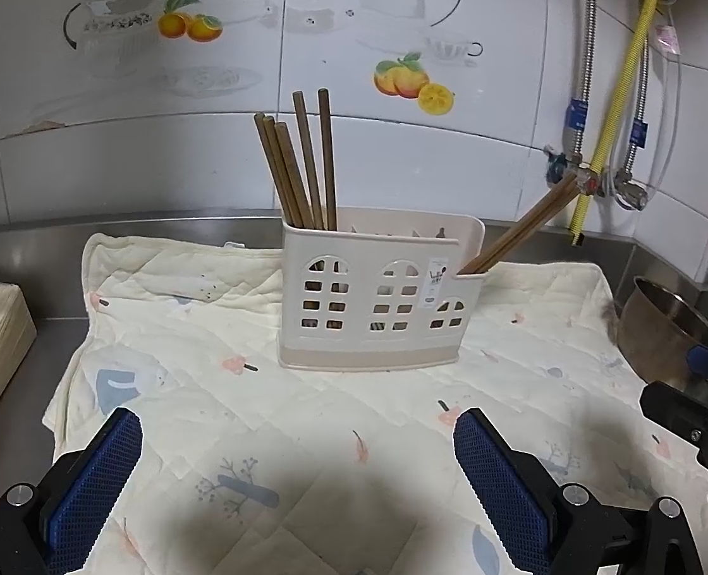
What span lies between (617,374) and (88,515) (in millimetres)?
545

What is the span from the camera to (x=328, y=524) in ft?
0.750

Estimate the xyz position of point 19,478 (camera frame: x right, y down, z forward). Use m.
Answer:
(-0.259, 0.152, 0.193)

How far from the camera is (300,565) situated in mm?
198

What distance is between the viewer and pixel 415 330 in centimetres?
36.5

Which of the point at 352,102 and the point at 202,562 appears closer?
the point at 202,562

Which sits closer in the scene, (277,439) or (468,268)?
(277,439)

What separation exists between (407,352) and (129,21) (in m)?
0.437

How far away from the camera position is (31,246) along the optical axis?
12.68 inches

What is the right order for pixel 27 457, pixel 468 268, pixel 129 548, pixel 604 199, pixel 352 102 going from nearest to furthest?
pixel 129 548
pixel 27 457
pixel 468 268
pixel 352 102
pixel 604 199

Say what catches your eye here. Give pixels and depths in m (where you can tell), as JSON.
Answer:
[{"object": "steel pot", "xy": [666, 330]}, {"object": "quilted mat", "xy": [294, 462], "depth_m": 0.270}, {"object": "cream utensil holder", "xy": [373, 295], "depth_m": 0.333}]

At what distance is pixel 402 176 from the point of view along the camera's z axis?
0.440m

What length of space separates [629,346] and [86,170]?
70.9 cm

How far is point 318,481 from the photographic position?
0.259m

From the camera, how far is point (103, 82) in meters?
0.294

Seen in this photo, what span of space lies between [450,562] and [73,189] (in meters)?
0.495

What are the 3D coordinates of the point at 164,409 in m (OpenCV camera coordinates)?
(-0.156, 0.102, 0.284)

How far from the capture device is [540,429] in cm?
32.7
